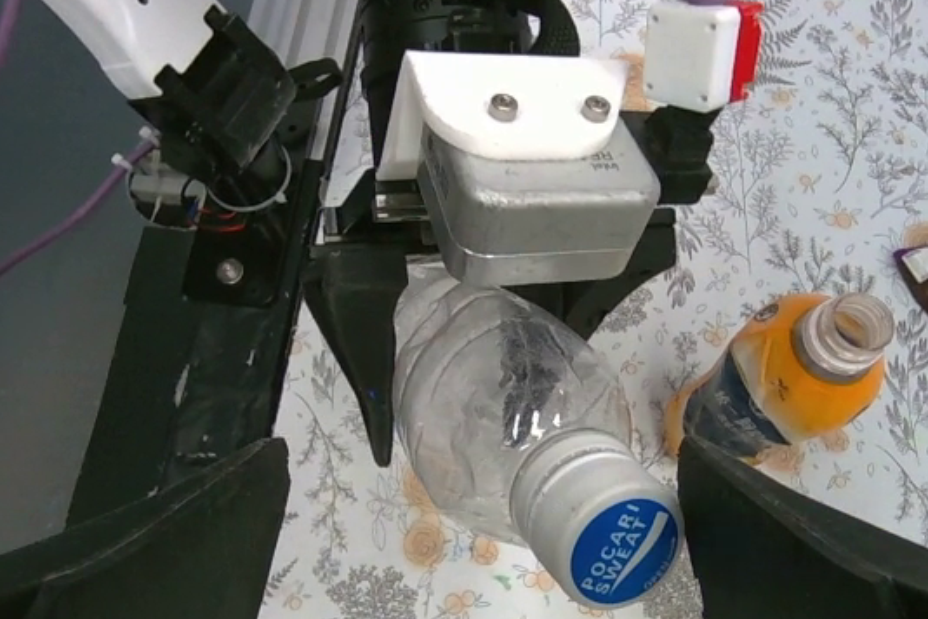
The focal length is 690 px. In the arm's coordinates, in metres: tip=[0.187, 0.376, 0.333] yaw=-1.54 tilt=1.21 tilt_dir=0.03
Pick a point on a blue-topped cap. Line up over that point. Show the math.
Blue-topped cap: at (600, 529)
Where the gripper would land: (481, 475)
Offset right in the picture ≈ 0.022 m
Offset up in the picture ≈ -0.017 m
Picture right, in the arm's axes = (cos(yaw), sin(yaw)) = (cos(-1.54), sin(-1.54)) = (0.031, -1.000)
Picture up, in the arm's axes = (-sin(yaw), cos(yaw)) = (1.000, 0.031)
Move = offset right × picture right + offset up × picture up = 0.022 × (0.031, -1.000) + (-0.017) × (1.000, 0.031) = (-0.016, -0.023) m
Target = tip + move = (0.187, 0.376) + (-0.016, -0.023) = (0.171, 0.353) m
Distance to move = √((-0.016)² + (-0.023)²) = 0.028 m
Lined up already (within 0.02 m)? 0.028 ≥ 0.02, so no
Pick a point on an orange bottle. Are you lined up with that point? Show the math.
Orange bottle: at (791, 378)
Where the gripper would land: (481, 475)
Offset right in the picture ≈ 0.132 m
Offset up in the picture ≈ 0.061 m
Picture right, in the arm's axes = (cos(yaw), sin(yaw)) = (cos(-1.54), sin(-1.54)) = (0.031, -1.000)
Picture up, in the arm's axes = (-sin(yaw), cos(yaw)) = (1.000, 0.031)
Move = offset right × picture right + offset up × picture up = 0.132 × (0.031, -1.000) + 0.061 × (1.000, 0.031) = (0.065, -0.130) m
Target = tip + move = (0.187, 0.376) + (0.065, -0.130) = (0.252, 0.246) m
Distance to move = √(0.065² + (-0.130)²) = 0.145 m
Lined up (within 0.02 m)? 0.145 ≥ 0.02, so no
